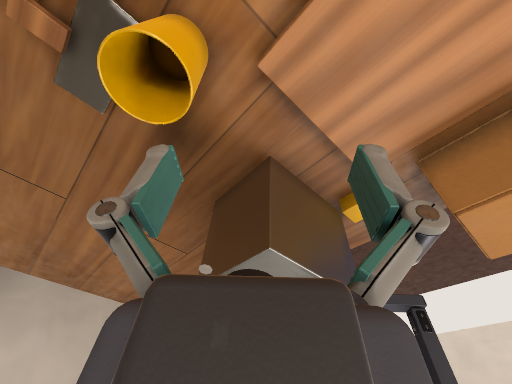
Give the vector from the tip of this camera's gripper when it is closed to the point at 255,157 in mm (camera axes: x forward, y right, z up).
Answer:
(226, -5, 35)

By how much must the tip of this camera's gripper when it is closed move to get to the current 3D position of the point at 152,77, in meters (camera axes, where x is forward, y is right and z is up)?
(0.121, -0.115, 0.105)

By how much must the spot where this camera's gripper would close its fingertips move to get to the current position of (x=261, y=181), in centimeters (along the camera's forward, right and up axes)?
(19.7, 0.3, -0.2)

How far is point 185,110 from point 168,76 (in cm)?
9.9

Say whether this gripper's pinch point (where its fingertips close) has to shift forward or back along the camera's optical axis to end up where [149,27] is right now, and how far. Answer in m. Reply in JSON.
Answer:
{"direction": "forward", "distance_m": 0.043}

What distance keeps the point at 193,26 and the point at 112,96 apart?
0.355 ft

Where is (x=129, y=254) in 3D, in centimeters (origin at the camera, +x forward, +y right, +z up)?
(8.7, -4.6, -2.3)

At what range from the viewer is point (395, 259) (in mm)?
80

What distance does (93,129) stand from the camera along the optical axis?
0.34m

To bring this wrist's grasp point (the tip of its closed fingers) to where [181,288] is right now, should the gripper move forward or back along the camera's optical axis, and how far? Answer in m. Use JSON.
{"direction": "back", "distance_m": 0.100}

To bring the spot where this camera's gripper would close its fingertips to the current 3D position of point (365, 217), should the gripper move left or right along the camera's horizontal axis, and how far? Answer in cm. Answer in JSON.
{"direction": "right", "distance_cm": 4.7}

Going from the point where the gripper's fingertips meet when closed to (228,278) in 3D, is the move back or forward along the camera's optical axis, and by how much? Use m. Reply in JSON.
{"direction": "back", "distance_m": 0.098}

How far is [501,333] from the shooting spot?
3.07 m

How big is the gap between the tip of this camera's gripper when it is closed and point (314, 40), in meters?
0.18

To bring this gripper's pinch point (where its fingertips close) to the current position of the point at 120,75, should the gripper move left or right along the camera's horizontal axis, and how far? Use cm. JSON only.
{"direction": "left", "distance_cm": 12.5}

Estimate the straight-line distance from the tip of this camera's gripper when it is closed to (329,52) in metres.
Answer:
0.18

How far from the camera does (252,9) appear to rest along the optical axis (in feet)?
0.78

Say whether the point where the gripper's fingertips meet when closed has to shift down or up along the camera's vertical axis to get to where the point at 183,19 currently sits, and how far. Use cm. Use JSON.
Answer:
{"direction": "up", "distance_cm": 15.1}

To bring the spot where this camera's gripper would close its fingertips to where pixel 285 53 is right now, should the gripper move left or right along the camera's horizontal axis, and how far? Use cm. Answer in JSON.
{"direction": "right", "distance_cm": 2.6}

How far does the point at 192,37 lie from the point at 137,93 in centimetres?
7.3
